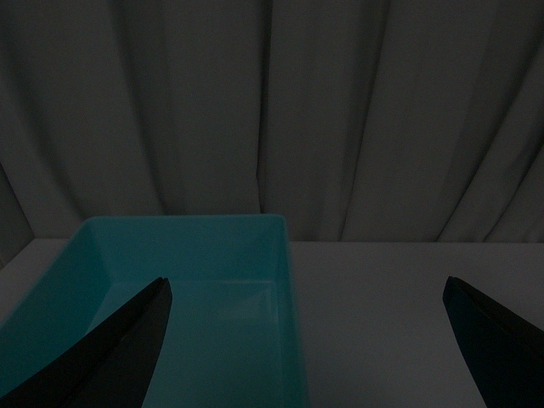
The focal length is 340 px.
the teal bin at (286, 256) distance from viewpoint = 34 cm.
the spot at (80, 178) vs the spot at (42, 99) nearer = The spot at (42, 99).
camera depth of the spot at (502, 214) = 51 cm.
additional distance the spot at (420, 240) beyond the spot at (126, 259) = 11 cm.
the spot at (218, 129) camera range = 42 cm.
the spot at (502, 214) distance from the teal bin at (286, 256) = 38 cm.
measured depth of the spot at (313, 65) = 38 cm.
